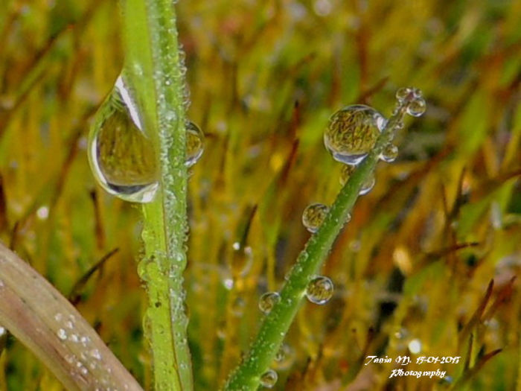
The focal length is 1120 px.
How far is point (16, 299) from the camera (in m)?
0.039
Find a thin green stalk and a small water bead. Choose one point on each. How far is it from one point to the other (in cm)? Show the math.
Thin green stalk: pixel (307, 270), depth ≈ 4.0 cm
Small water bead: pixel (353, 132), depth ≈ 4.6 cm
Offset across the image ≈ 0.6 cm
Depth offset = 4.6 - 4.0 = 0.6 cm
Distance = √(offset across the image² + depth offset²) = √(0.6² + 0.6²) = 0.8 cm
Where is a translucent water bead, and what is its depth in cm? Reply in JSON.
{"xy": [129, 149], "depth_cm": 3.9}
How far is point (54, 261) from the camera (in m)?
0.060
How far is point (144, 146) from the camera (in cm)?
3.9
